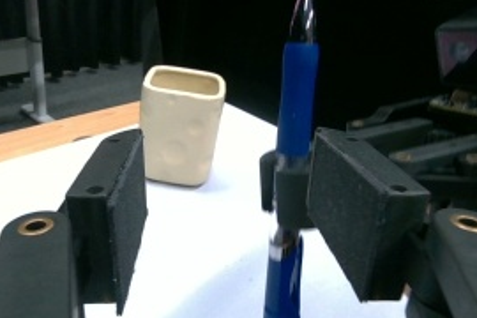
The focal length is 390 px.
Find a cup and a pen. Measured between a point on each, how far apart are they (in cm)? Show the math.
Cup: at (181, 103), depth ~ 36.4 cm
Pen: at (301, 46), depth ~ 13.4 cm
Gap in the image plane ~ 5.9 cm
Depth gap = 36.4 - 13.4 = 23.0 cm
Distance = sqrt(gap in the image plane**2 + depth gap**2) = sqrt(5.9**2 + 23.0**2) = 23.7 cm
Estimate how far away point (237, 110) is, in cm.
62.3
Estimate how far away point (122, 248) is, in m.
0.084
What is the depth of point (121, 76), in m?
2.477
